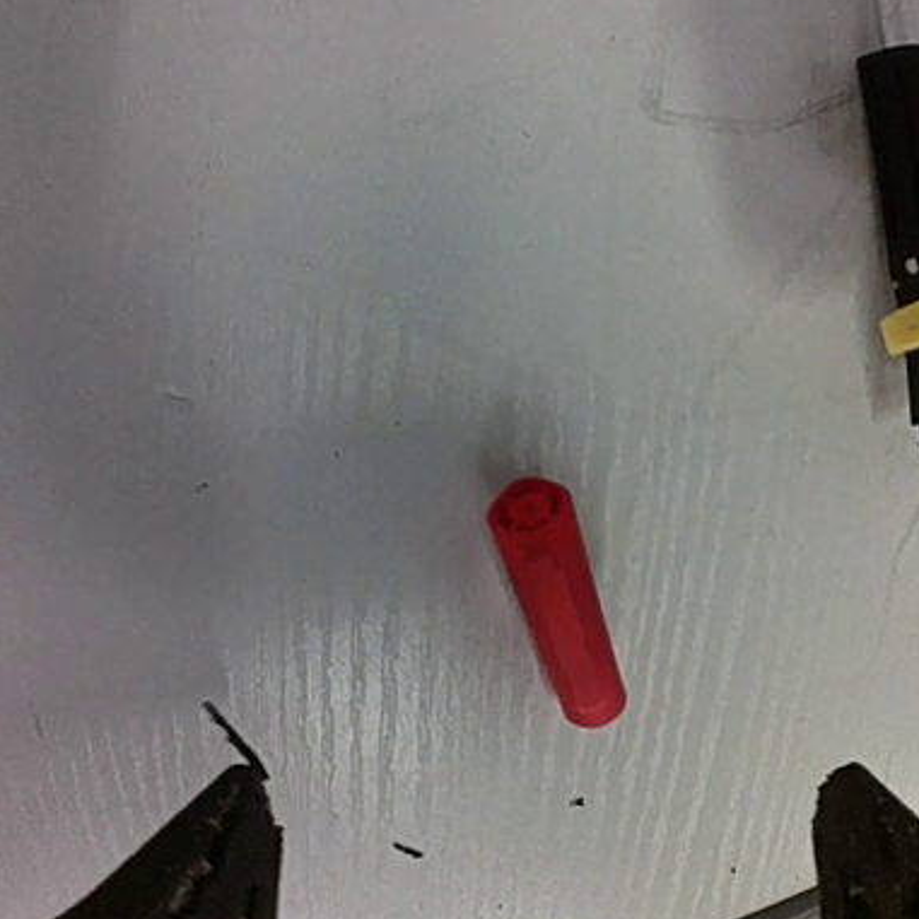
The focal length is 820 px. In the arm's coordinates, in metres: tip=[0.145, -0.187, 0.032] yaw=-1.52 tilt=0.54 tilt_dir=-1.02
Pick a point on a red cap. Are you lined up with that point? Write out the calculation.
Red cap: pixel (536, 527)
Where the gripper would land: (452, 674)
Offset right in the picture ≈ 0.011 m
Offset up in the picture ≈ 0.025 m
Picture right, in the arm's axes = (cos(yaw), sin(yaw)) = (cos(-1.52), sin(-1.52)) = (0.051, -0.999)
Picture up, in the arm's axes = (-sin(yaw), cos(yaw)) = (0.999, 0.051)
Move = offset right * picture right + offset up * picture up = 0.011 * (0.051, -0.999) + 0.025 * (0.999, 0.051) = (0.026, -0.010) m
Target = tip + move = (0.145, -0.187) + (0.026, -0.010) = (0.171, -0.197) m
Length of the move = sqrt(0.026^2 + (-0.010)^2) = 0.028 m
Lined up (within 0.02 m)? 0.028 >= 0.02, so no
